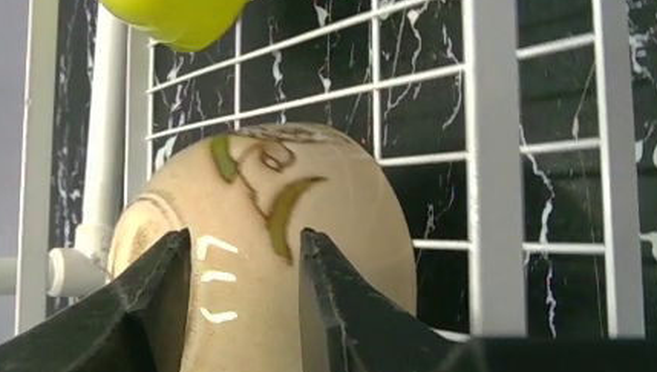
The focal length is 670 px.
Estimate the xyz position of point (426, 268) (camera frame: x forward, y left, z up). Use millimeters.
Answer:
(265, -38, -32)

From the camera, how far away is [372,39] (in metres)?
0.293

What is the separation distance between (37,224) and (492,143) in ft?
0.847

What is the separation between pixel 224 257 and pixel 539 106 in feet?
0.394

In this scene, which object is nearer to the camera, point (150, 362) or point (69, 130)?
point (150, 362)

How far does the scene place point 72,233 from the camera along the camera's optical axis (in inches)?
21.75

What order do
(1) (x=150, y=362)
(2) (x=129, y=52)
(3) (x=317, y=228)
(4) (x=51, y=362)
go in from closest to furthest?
(4) (x=51, y=362), (1) (x=150, y=362), (3) (x=317, y=228), (2) (x=129, y=52)

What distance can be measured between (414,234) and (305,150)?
0.081 metres

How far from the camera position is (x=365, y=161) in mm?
218

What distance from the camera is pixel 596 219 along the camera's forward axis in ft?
0.707

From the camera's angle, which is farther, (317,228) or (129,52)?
(129,52)

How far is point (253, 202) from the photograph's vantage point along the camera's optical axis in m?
0.193

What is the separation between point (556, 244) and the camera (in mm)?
224

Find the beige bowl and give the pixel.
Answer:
(356,251)

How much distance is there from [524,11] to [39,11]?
0.757 feet

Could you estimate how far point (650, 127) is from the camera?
0.205 meters

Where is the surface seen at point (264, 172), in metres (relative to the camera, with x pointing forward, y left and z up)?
(0.200, 0.020, 0.004)

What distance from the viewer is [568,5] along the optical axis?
0.226 meters
